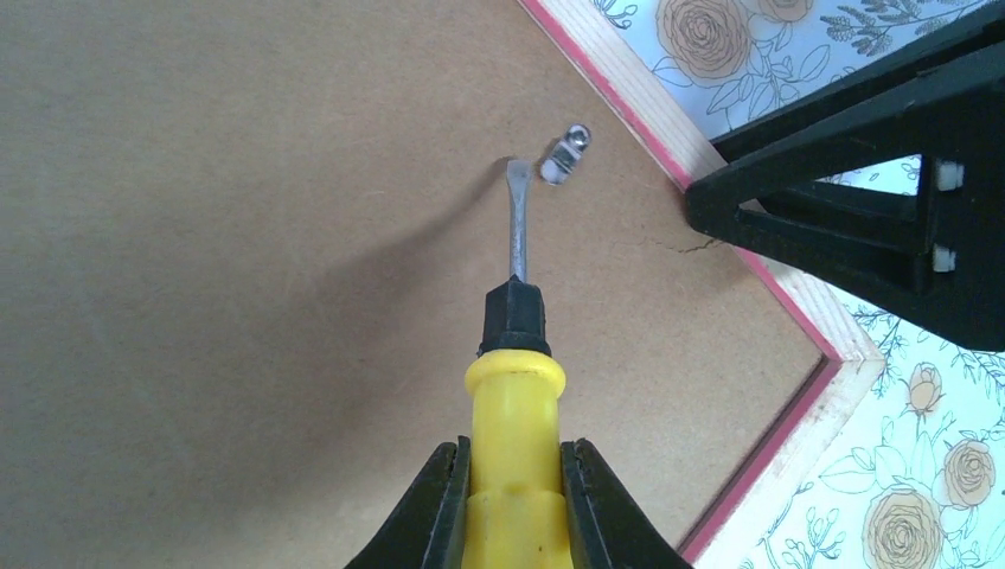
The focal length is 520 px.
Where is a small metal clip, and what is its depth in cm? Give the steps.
Position in the image: (559, 162)
Endpoints: (546, 182), (586, 127)
Size in pixels = √((586 − 546)² + (182 − 127)²) = 68 px
Actual size ≈ 2.2 cm
Distance from the camera = focal length × actual size ÷ size in pixels = 520 × 2.2 ÷ 68 = 16.8 cm
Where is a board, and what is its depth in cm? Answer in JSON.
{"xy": [256, 147], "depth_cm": 13.7}
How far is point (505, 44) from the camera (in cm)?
15.4
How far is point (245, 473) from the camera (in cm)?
13.3
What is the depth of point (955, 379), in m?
0.20
